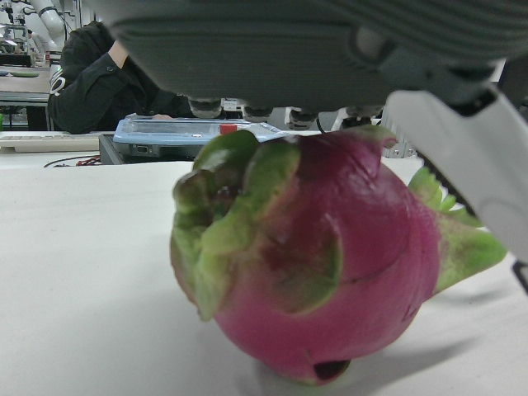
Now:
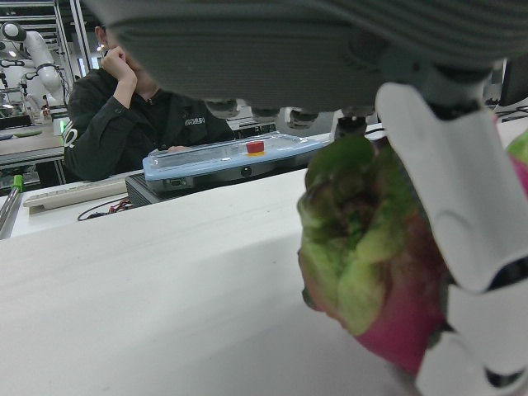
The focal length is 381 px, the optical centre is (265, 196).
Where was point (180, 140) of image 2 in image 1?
[169, 110]
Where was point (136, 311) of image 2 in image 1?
[46, 260]
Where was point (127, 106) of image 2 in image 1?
[120, 66]
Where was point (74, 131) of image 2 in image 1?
[62, 80]
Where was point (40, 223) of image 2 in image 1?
[4, 164]
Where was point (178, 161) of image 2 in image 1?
[152, 128]
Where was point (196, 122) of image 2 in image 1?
hidden
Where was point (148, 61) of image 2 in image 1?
on the gripper
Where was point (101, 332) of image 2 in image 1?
[4, 272]
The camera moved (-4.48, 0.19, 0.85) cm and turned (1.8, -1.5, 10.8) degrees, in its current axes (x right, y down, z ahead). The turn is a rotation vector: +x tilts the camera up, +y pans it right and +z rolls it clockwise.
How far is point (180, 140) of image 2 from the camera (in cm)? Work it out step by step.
Match in image 1: (169, 110)
Lens distortion: small
Corrected for the turn = (169, 110) rotated by (-1.8, 1.5, -10.8) degrees = (167, 141)
Shift in x = 167 - 180 = -13 px
Pixels from centre = 167 - 265 = -98 px
Depth = (focal length × move right - pixels from centre × move ahead) / shift = (381 × (-4.48) - (-98) × 0.85) / (-13) = (-1706.88 - (-83.3)) / (-13) = -1623.58 / (-13) = 124.9 cm
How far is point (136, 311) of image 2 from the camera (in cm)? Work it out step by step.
Match in image 1: (46, 260)
Lens distortion: small
Corrected for the turn = (46, 260) rotated by (-1.8, 1.5, -10.8) degrees = (74, 310)
Shift in x = 74 - 136 = -62 px
Pixels from centre = 74 - 265 = -191 px
Depth = (focal length × move right - pixels from centre × move ahead) / shift = (381 × (-4.48) - (-191) × 0.85) / (-62) = (-1706.88 - (-162.35)) / (-62) = -1544.53 / (-62) = 24.9 cm
